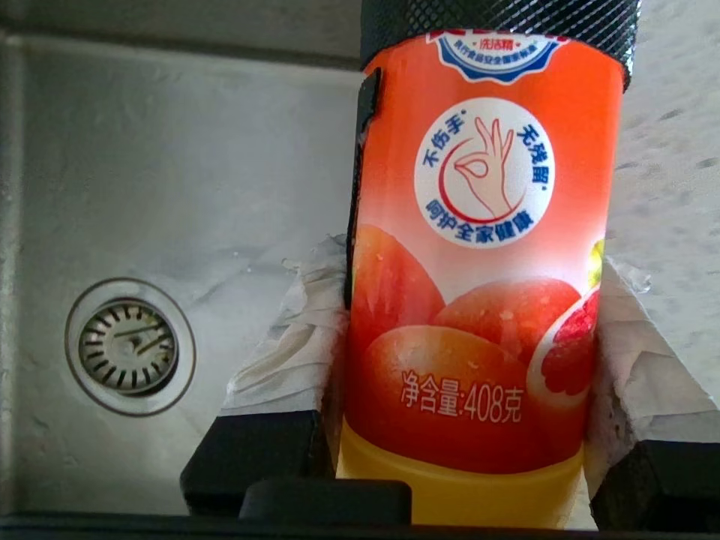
am i right that the detergent bottle near (479, 255) is further from camera than the surface at (137, 124)
(yes/no)
No
which is deeper the surface at (103, 320) or the surface at (686, 469)
The surface at (103, 320)
Measure the straight-line distance from the surface at (69, 207) to the detergent bottle near (479, 255).
About 41.0 cm
Please identify which of the surface at (245, 70) and the surface at (425, 515) is nearest the camera.
The surface at (425, 515)
How far does the camera sit from the surface at (91, 96)?
About 39.6 cm
